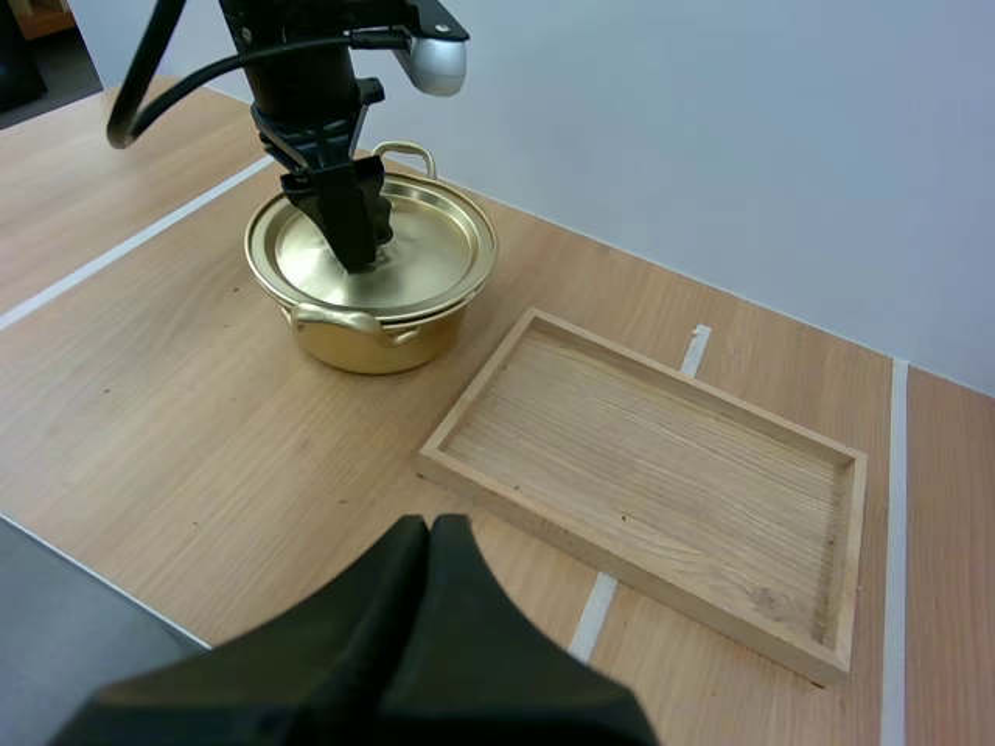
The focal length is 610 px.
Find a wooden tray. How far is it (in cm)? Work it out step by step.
Location: (653, 451)
Endpoints: (474, 378), (857, 577)
Size in pixels = sqrt((857 - 474)^2 + (577 - 378)^2) = 432 px
Physical size: about 26.2 cm
Depth = focal length * physical size / size in pixels = 610 * 26.2 / 432 = 37.0 cm
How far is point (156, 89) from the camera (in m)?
0.650
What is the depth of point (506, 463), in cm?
38.6
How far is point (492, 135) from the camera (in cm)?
55.2
